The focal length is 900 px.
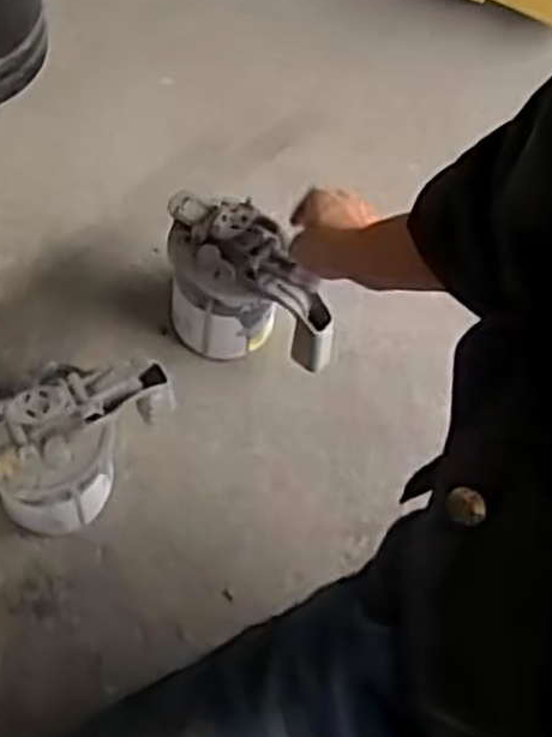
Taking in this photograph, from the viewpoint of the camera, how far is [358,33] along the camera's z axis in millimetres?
1150

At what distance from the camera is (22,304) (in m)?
0.951

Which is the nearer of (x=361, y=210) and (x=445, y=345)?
(x=361, y=210)

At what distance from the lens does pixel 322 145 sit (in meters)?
1.091

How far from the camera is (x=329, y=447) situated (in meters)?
0.930

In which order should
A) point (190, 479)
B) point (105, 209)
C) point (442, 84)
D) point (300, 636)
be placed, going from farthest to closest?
1. point (442, 84)
2. point (105, 209)
3. point (190, 479)
4. point (300, 636)

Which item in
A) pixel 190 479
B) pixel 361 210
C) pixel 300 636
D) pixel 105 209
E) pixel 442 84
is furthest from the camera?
pixel 442 84

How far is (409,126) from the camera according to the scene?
3.615ft

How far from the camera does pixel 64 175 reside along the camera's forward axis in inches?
40.19

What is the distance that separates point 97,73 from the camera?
1.080m

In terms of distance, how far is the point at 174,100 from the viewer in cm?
108.4

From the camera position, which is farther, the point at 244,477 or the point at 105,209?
the point at 105,209

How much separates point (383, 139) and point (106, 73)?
35.6cm

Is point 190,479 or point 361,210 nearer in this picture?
point 361,210

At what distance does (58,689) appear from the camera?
0.813 meters

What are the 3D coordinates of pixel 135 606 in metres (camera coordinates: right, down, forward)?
(-0.129, 0.206, 0.851)

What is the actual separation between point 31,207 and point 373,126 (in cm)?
42.9

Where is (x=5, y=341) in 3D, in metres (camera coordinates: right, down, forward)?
(-0.282, -0.026, 0.927)

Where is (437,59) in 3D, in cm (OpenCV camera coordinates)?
(20.8, -39.2, 113.5)

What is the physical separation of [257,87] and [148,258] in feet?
0.944

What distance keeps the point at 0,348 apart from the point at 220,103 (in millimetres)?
418

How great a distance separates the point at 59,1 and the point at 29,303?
1.492ft

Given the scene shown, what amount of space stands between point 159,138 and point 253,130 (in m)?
0.119
